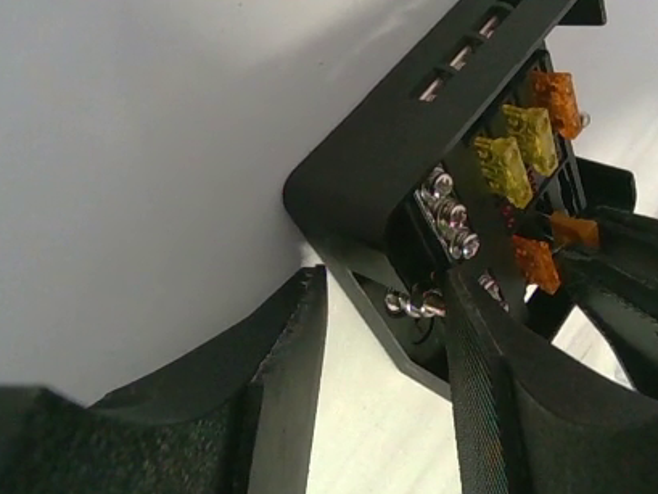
**Question:** Check whether the point at (290, 108) lies at a greater depth than the point at (78, 2).
**Answer:** yes

**Question:** Give me the range from the camera to the point at (335, 284). Roughly is fine. Don't use digits.
**Answer:** sixteen centimetres

**Question:** Depth to the point at (253, 55), please. Roughly is fine. Don't use digits.
**Answer:** thirteen centimetres

**Question:** Which of the two, the point at (440, 198) or the point at (436, 21), is further from the camera?
**Answer:** the point at (436, 21)

**Question:** What's the distance from my viewpoint to the point at (394, 438)? Roughly is fine. Don't use digits.
**Answer:** twenty centimetres

